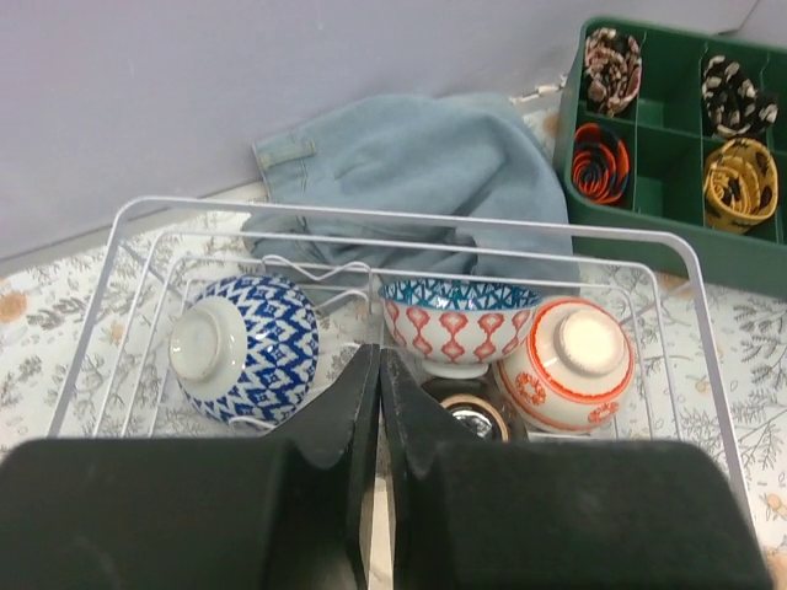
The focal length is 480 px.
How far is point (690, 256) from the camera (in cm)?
32.7
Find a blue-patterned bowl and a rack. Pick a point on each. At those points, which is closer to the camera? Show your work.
Blue-patterned bowl: pixel (244, 344), depth ≈ 30.3 cm
Rack: pixel (127, 398), depth ≈ 39.5 cm
Depths: 30.3 < 39.5
Answer: blue-patterned bowl
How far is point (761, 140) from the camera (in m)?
0.44
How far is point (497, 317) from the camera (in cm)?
30.1
